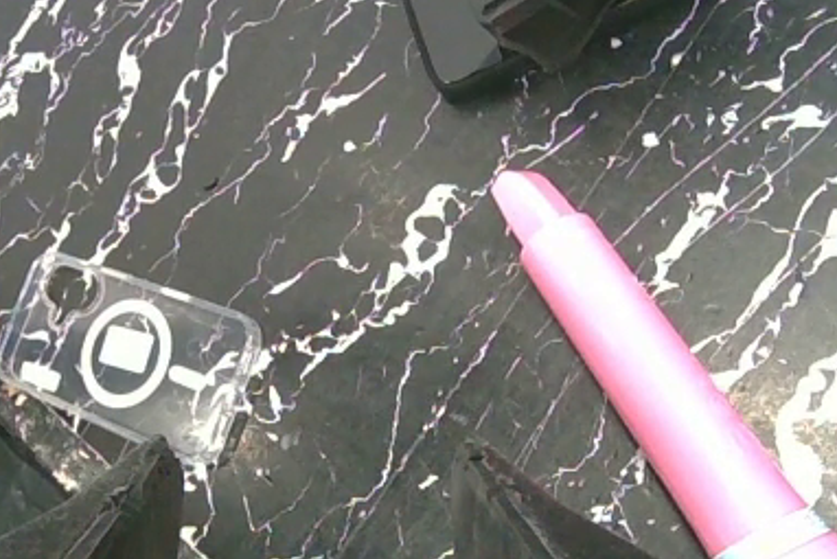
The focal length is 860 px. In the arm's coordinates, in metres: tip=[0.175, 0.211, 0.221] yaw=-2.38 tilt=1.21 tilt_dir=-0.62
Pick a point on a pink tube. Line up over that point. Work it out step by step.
Pink tube: pixel (772, 549)
Going straight down, the gripper lands at: (560, 541)
Offset right in the picture ≈ 0.072 m
Offset up in the picture ≈ -0.007 m
Picture right, in the arm's axes = (cos(yaw), sin(yaw)) = (cos(-2.38), sin(-2.38)) = (-0.724, -0.690)
Picture up, in the arm's axes = (-sin(yaw), cos(yaw)) = (0.690, -0.724)
Move = offset right * picture right + offset up * picture up = 0.072 * (-0.724, -0.690) + (-0.007) * (0.690, -0.724) = (-0.057, -0.045) m
Target = tip + move = (0.175, 0.211) + (-0.057, -0.045) = (0.118, 0.166) m
Length of the move = sqrt((-0.057)^2 + (-0.045)^2) = 0.073 m
Lined up before the move (within 0.02 m)? 0.073 >= 0.02, so no
